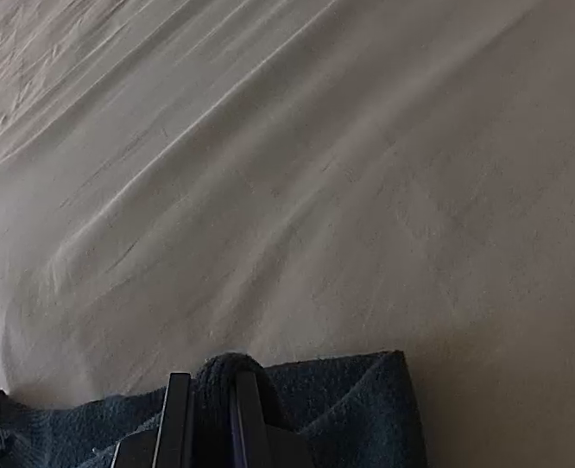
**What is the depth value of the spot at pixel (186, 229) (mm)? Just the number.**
291

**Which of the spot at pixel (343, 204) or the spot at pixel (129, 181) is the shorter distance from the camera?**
spot at pixel (343, 204)

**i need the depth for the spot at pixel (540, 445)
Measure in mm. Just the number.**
145

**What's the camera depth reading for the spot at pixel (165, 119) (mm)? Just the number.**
361

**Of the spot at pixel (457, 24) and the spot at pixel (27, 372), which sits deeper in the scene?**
spot at pixel (27, 372)

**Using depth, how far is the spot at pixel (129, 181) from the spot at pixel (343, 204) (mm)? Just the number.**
169

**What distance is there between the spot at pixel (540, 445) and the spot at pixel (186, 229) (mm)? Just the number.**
211

